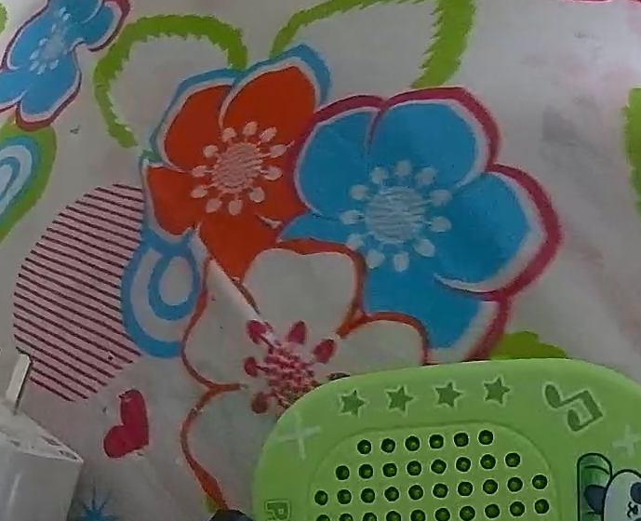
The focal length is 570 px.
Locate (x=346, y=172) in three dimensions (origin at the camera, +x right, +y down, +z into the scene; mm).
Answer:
(6, -23, 151)

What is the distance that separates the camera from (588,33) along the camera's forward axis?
0.153 m

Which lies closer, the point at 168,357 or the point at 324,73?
the point at 168,357

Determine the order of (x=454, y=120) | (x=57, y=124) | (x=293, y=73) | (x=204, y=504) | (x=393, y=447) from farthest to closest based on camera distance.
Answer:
(x=57, y=124)
(x=293, y=73)
(x=454, y=120)
(x=204, y=504)
(x=393, y=447)

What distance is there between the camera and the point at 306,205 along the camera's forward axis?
15.1cm

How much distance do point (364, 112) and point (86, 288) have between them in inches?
3.66

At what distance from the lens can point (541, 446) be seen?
0.097 meters

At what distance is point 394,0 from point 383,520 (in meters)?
0.153

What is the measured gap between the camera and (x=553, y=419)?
9.9 centimetres

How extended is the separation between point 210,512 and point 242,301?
0.171 feet

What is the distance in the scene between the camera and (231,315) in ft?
0.472

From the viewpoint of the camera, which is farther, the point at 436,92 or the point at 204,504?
the point at 436,92

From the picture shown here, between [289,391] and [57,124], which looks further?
[57,124]

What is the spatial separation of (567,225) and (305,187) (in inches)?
2.69

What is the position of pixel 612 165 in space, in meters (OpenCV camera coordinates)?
(0.074, -0.027, 0.134)

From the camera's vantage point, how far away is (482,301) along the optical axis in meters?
0.129

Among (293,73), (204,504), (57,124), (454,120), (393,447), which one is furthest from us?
(57,124)

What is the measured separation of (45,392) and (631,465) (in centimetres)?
15.3

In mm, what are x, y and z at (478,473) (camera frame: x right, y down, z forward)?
(29, 40, 99)

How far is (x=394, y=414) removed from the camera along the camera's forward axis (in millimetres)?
108

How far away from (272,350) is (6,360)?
0.092 metres

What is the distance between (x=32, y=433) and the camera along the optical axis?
125 mm

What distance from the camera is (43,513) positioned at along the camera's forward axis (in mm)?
118
